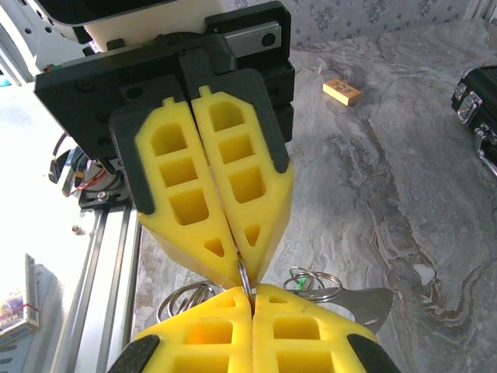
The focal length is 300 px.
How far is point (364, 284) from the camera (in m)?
0.296
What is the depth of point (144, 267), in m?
0.331
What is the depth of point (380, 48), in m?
0.604
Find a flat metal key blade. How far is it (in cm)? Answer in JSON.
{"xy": [364, 305], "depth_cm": 27.6}
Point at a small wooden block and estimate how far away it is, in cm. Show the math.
Pixel: (343, 92)
Endpoints: (325, 81), (357, 100)
Apparent span = sqrt((357 - 325)^2 + (100 - 81)^2) = 37 px
True span ≈ 6.4 cm
Depth = focal length * true span / apparent span = 300 * 6.4 / 37 = 51.9 cm
